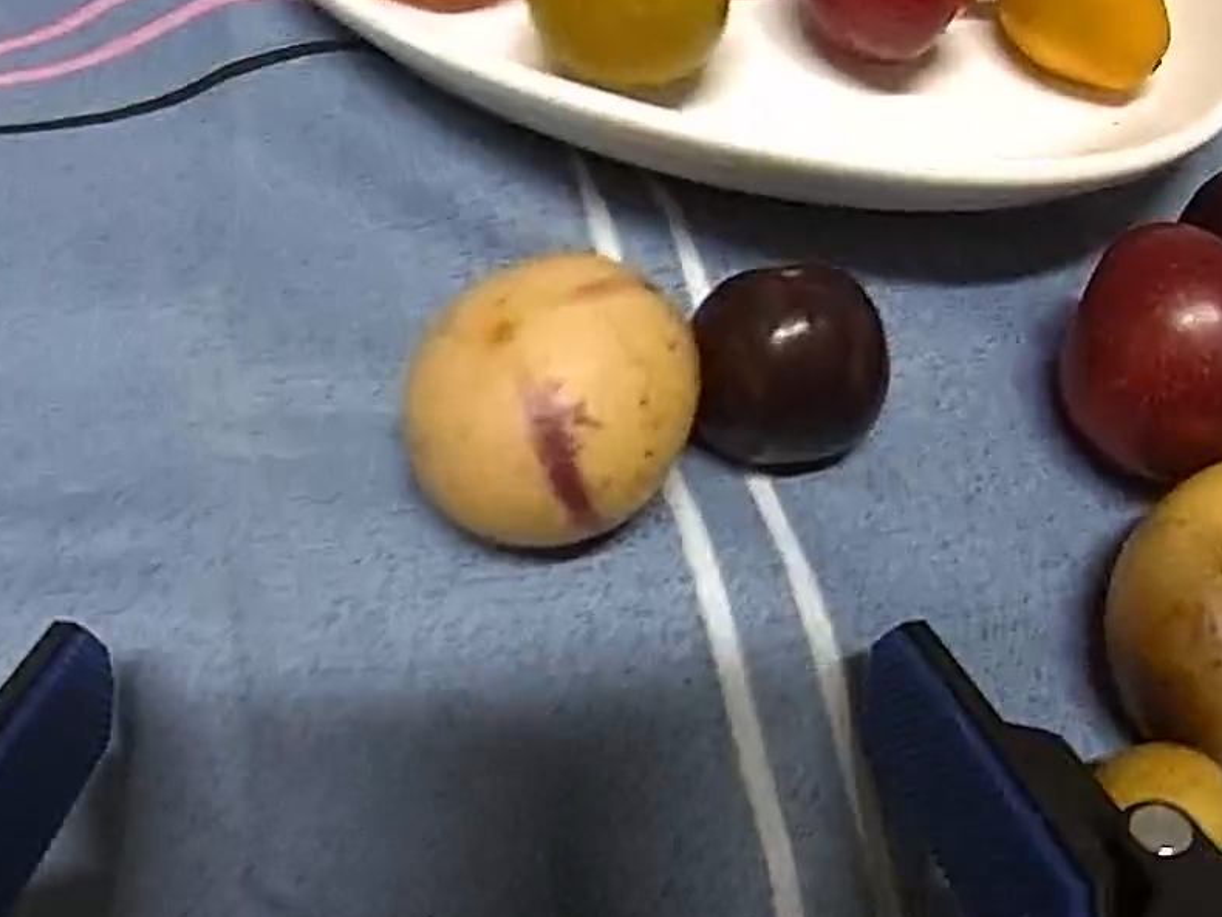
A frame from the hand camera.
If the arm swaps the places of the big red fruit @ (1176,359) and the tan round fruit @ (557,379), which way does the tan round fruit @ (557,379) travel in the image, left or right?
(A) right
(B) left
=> (A) right
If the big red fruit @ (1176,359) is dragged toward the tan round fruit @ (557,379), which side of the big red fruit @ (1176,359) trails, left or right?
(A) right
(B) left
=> (A) right
